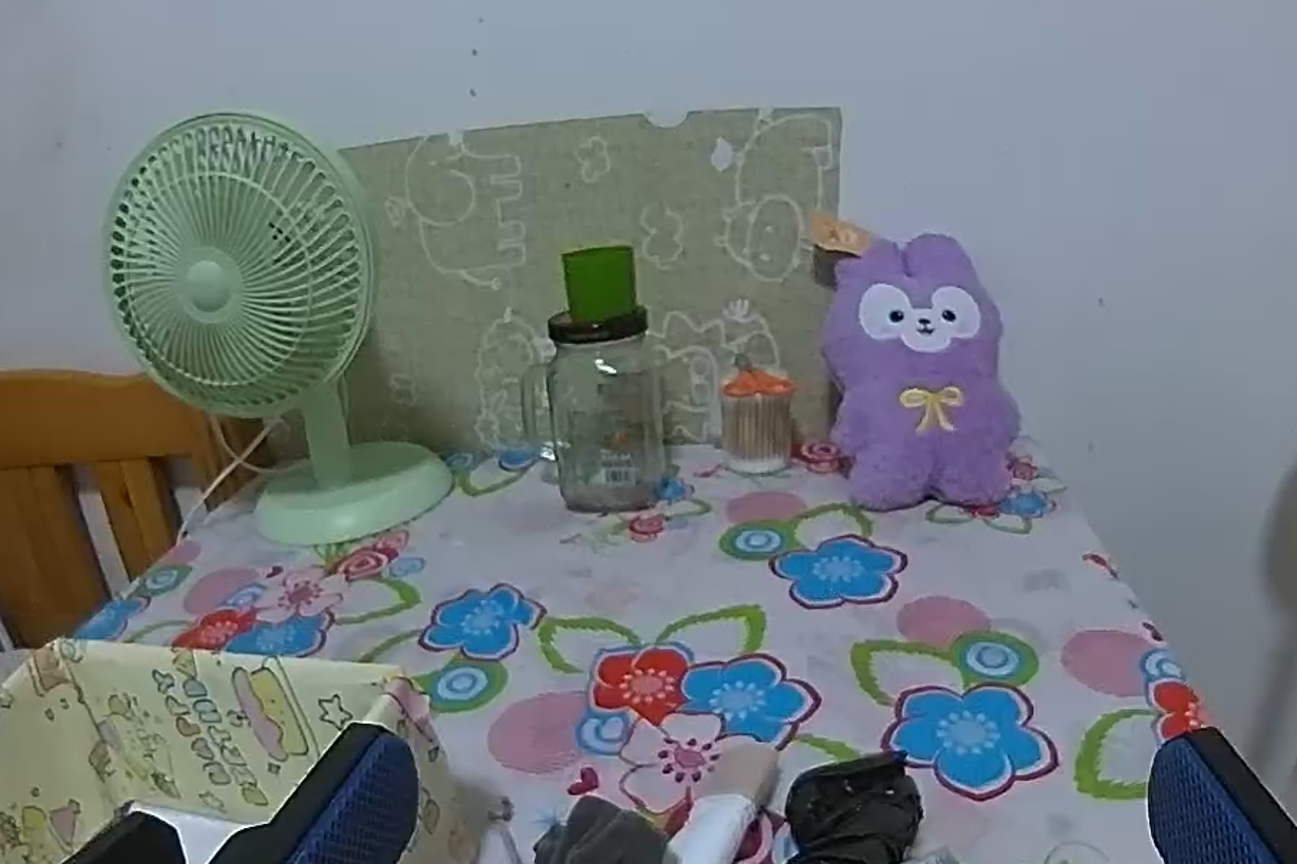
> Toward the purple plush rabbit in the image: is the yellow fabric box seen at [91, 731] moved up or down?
Up.
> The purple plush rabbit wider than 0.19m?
Nope.
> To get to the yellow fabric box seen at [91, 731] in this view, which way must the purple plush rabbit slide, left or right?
Left.
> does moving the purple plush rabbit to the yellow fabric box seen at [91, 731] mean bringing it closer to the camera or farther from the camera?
Closer.
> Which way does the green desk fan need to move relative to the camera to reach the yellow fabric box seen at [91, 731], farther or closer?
Closer.
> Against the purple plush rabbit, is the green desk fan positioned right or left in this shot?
Left.
